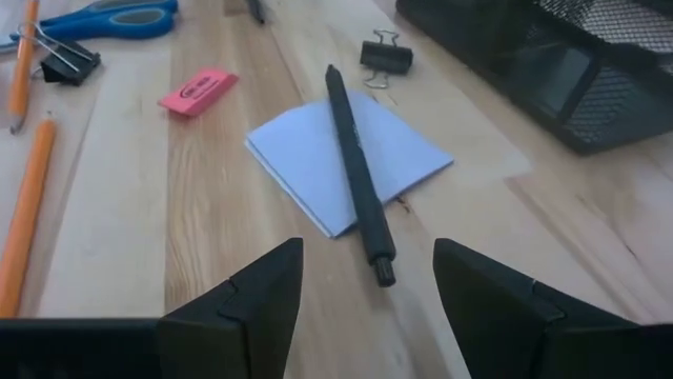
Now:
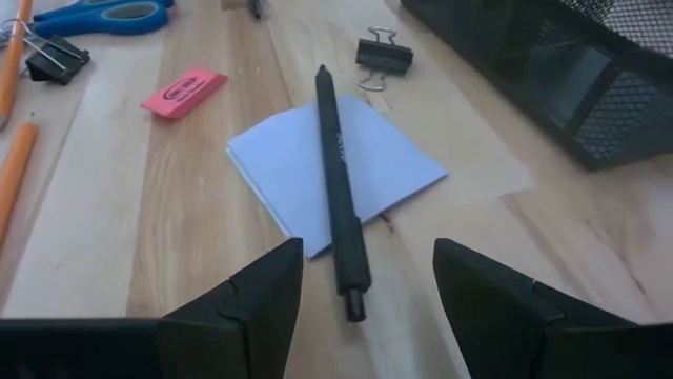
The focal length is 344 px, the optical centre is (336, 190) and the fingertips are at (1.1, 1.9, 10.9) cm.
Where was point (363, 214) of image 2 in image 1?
[381, 196]
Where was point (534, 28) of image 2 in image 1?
[523, 32]
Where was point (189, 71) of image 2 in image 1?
[202, 71]
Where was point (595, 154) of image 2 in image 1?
[585, 139]
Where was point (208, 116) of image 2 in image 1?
[223, 112]
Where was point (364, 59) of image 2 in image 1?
[368, 60]
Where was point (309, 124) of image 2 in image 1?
[323, 118]
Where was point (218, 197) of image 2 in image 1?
[241, 185]
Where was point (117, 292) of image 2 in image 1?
[152, 275]
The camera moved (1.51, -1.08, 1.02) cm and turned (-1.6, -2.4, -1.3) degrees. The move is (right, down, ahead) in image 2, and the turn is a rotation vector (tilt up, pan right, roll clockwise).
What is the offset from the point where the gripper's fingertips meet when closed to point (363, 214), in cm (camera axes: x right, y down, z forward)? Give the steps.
Same point in image 1: (381, 196)
Lens distortion: small
Without the rotation = (381, 196) rotated by (1.6, 2.4, 1.3) degrees = (396, 188)
Parallax in x = 396 - 363 = 33 px
Pixels from centre = 396 - 336 = 60 px
Depth = (focal length * move right - pixels from centre * move ahead) / parallax = (344 * 1.51 - 60 * 1.02) / 33 = (519.44 - 61.2) / 33 = 458.24 / 33 = 13.9 cm
Right of the camera = (x - centre x) * depth / focal length = (363 - 336) * 13.9 / 344 = 1.1 cm
Down from the camera = (y - centre y) * depth / focal length = (214 - 190) * 13.9 / 344 = 1.0 cm
Offset = (right, down, depth) - fingertips = (1.1, 1.0, 13.9) - (1.1, 1.9, 10.9) = (0.0, -0.9, 3.0) cm
Between the fingers? no
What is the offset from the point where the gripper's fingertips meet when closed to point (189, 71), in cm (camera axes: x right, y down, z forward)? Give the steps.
Same point in image 1: (202, 71)
Lens distortion: small
Without the rotation = (202, 71) rotated by (1.6, 2.4, 1.3) degrees = (220, 59)
Parallax in x = 220 - 189 = 31 px
Pixels from centre = 220 - 336 = -116 px
Depth = (focal length * move right - pixels from centre * move ahead) / parallax = (344 * 1.51 - (-116) * 1.02) / 31 = (519.44 - (-118.32)) / 31 = 637.76 / 31 = 20.6 cm
Right of the camera: about -8.9 cm
Down from the camera: about -7.2 cm
Offset = (right, down, depth) - fingertips = (-8.9, -7.2, 20.6) - (1.1, 1.9, 10.9) = (-10.0, -9.1, 9.7) cm
Between the fingers? no
